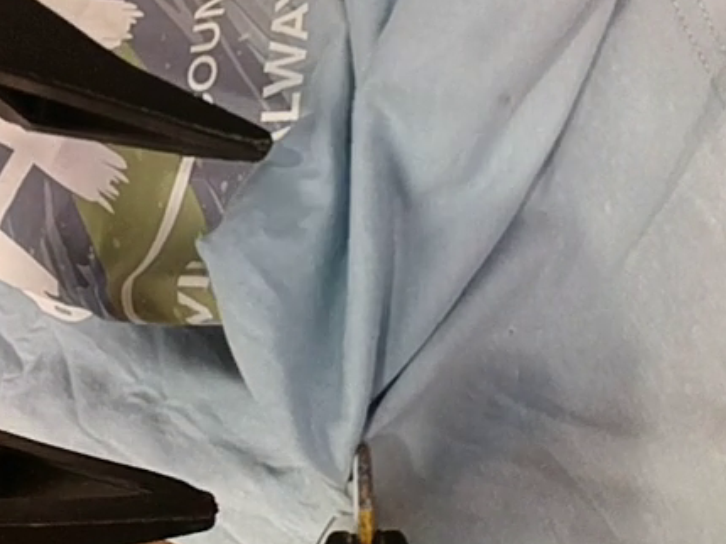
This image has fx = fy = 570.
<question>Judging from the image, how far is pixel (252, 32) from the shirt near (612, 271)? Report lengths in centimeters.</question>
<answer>~12.1 centimeters</answer>
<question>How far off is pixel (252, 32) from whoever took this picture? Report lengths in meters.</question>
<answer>It's roughly 0.160 meters from the lens.</answer>
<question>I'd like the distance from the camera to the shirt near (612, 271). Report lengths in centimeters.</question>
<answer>Depth: 12.5 centimeters.</answer>
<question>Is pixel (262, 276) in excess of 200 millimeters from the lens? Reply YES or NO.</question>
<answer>NO.</answer>
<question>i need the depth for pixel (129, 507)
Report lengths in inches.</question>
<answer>Depth: 4.1 inches.</answer>
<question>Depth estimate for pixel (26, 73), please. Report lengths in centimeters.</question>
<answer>Somewhere near 8.2 centimeters.</answer>
